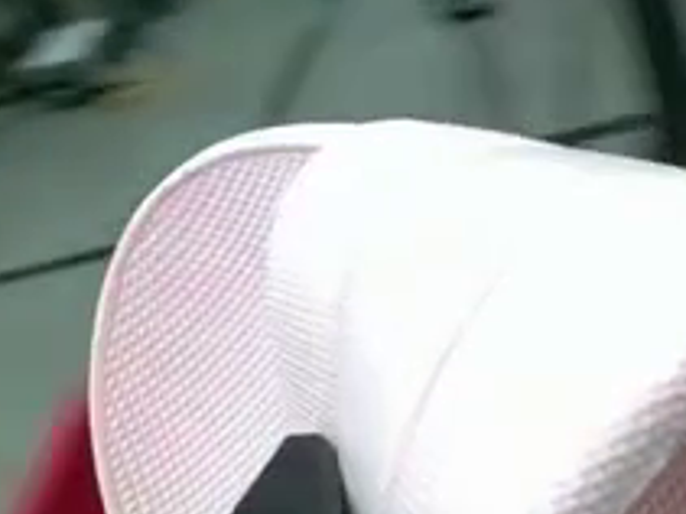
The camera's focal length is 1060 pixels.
<question>Work out how far the point at (27, 418) is from the camera's viewpoint. Measure in m. Format: JSON</question>
<answer>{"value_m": 2.74}</answer>
<question>Compute the depth of the point at (453, 505) in camera coordinates. Measure in m. Format: JSON</question>
<answer>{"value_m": 0.08}</answer>
<question>Is the camera closer to the point at (681, 8) than to the point at (50, 323)? Format: JSON</question>
<answer>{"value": true}</answer>
<question>For this photo, is the point at (37, 180) or the point at (339, 492) closer to the camera? Format: JSON</question>
<answer>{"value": "point at (339, 492)"}</answer>
<question>How far apart are the point at (50, 323) and the point at (681, 8) in real space, point to point? Measure in m. Format: JSON</question>
<answer>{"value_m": 2.69}</answer>
<question>Depth estimate for the point at (375, 40), please. Measure in m. Format: JSON</question>
<answer>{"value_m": 3.67}</answer>
<question>How much distance lies between the point at (339, 492) and the point at (375, 40), point to point? Measure in m. Format: JSON</question>
<answer>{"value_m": 3.66}</answer>
